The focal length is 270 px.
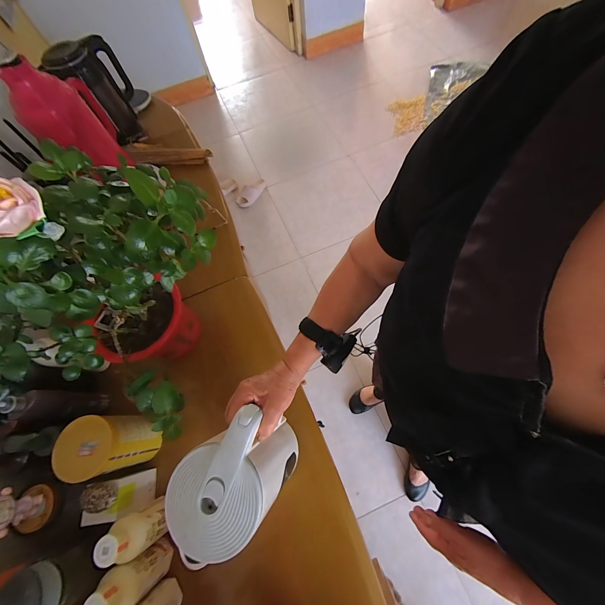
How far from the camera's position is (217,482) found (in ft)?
1.113

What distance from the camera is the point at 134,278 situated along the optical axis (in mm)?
368

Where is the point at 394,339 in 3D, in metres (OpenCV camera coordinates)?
(0.084, 0.034, 0.244)

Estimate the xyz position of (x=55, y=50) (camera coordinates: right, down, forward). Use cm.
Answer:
(-72.0, -73.3, 78.0)

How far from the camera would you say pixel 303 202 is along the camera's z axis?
1.636 metres

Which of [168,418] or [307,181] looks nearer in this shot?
[168,418]

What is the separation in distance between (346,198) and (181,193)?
4.671 ft

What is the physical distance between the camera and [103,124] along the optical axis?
71.9 centimetres

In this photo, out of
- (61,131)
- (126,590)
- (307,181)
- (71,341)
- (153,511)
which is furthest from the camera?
(307,181)

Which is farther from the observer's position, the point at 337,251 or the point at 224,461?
the point at 337,251

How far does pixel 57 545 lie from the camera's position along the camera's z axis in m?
0.455

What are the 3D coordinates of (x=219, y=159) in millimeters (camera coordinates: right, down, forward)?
(-524, -906, 1693)

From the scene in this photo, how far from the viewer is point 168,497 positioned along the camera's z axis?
343mm

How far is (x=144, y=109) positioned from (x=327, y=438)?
152.6 centimetres

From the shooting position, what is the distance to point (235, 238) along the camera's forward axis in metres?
0.831

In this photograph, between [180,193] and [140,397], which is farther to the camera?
[140,397]

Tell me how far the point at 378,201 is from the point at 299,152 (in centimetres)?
63.2

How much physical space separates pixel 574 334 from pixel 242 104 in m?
2.458

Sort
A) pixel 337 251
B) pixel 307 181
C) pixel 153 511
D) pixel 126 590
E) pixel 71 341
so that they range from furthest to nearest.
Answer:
pixel 307 181 > pixel 337 251 > pixel 153 511 > pixel 126 590 > pixel 71 341

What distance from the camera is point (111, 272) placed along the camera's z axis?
1.142 feet

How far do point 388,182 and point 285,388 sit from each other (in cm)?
163.8

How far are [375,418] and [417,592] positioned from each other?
22.17 inches

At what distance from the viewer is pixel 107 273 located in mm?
345
